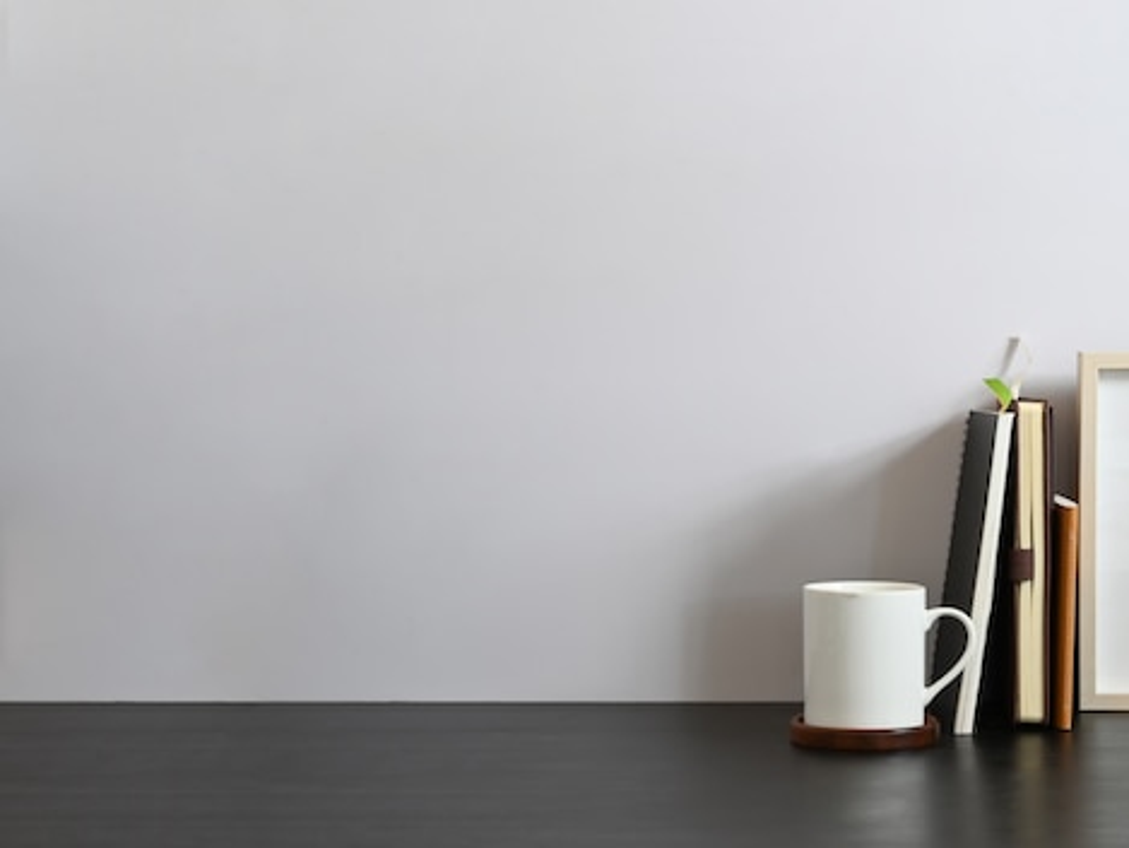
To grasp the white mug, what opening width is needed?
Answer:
0.3 ft
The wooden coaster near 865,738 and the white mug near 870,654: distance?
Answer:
0.2 ft
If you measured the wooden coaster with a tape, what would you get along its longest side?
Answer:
0.3 ft
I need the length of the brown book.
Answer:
0.5 ft
